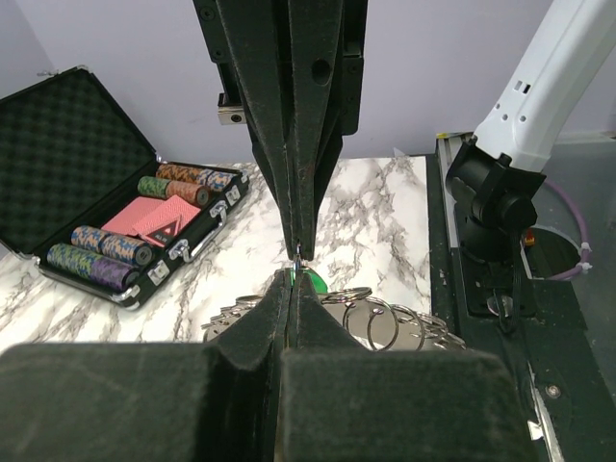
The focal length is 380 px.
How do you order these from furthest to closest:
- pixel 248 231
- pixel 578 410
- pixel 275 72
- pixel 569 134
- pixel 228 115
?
1. pixel 569 134
2. pixel 248 231
3. pixel 578 410
4. pixel 228 115
5. pixel 275 72

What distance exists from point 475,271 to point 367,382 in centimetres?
46.8

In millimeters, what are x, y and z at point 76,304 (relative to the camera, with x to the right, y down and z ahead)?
(-334, 99, 533)

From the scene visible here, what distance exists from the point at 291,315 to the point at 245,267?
44.4cm

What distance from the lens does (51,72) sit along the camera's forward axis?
740mm

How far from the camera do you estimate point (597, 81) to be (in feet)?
1.906

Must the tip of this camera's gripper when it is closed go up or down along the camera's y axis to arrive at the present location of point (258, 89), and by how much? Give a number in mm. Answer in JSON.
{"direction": "up", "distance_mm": 78}

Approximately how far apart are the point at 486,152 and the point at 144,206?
21.27 inches

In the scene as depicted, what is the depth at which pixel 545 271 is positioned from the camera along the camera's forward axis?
17.74 inches

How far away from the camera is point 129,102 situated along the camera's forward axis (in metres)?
0.774

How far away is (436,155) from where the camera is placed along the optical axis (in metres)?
0.681

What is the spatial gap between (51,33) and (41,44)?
0.038 metres

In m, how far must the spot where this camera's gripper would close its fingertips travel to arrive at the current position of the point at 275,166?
0.052

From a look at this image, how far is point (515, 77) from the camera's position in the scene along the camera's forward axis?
35.4 centimetres

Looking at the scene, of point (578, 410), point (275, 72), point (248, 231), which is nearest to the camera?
point (275, 72)

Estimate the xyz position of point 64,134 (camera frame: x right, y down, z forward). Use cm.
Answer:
(-41.7, -17.1, 63.1)

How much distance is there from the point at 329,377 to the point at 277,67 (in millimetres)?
142

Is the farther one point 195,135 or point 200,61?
point 195,135

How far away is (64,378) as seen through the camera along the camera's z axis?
0.106 ft

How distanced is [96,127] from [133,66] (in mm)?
144

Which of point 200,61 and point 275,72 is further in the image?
point 200,61

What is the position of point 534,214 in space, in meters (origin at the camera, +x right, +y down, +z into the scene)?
(0.232, -0.022, 0.388)

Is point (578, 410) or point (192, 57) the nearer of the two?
point (578, 410)

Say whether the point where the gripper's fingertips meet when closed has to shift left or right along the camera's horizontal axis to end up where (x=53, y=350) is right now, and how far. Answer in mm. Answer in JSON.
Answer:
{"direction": "left", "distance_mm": 17}

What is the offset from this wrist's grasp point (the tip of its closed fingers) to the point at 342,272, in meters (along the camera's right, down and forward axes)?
(0.048, 0.030, 0.349)

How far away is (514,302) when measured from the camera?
41.0 cm

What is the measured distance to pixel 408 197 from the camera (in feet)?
1.948
